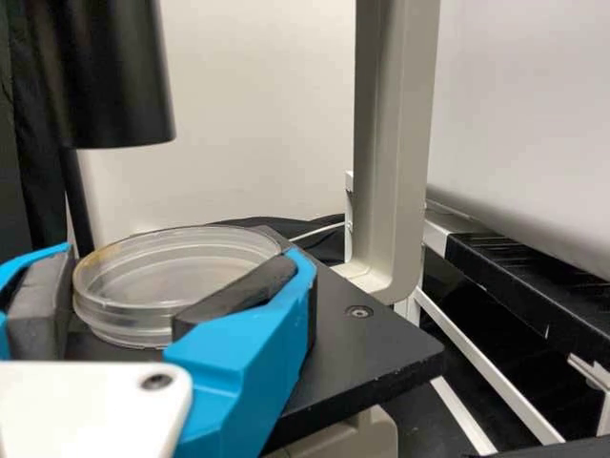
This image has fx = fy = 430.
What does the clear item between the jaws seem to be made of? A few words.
Clear plastic
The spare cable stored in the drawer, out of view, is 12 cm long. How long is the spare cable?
The spare cable is 12 cm long.
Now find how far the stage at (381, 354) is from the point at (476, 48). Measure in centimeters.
23.2 centimetres
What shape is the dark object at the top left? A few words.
A cylinder
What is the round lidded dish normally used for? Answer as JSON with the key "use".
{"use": "growing cell or microbe cultures"}
